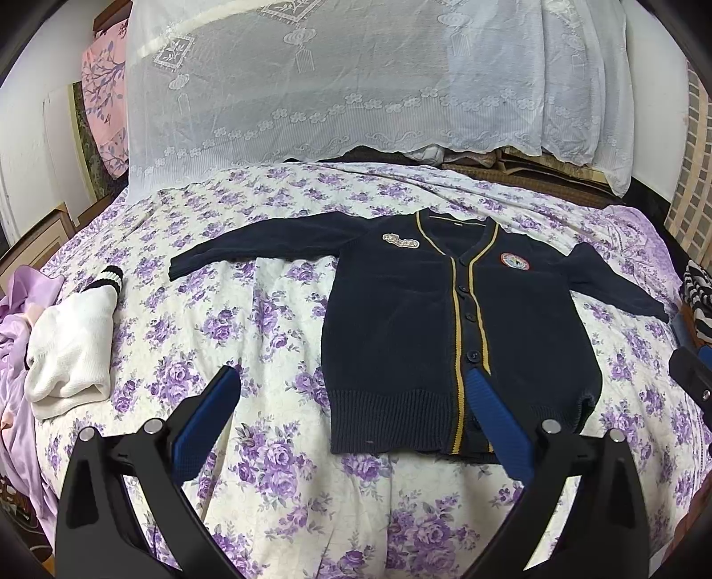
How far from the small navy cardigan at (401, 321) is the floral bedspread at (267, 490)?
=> 0.211 m
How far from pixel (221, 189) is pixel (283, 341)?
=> 0.605 m
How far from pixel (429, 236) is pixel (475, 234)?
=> 0.092 m
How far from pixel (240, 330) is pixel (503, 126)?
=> 0.810 m
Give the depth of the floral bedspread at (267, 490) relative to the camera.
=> 0.168 m
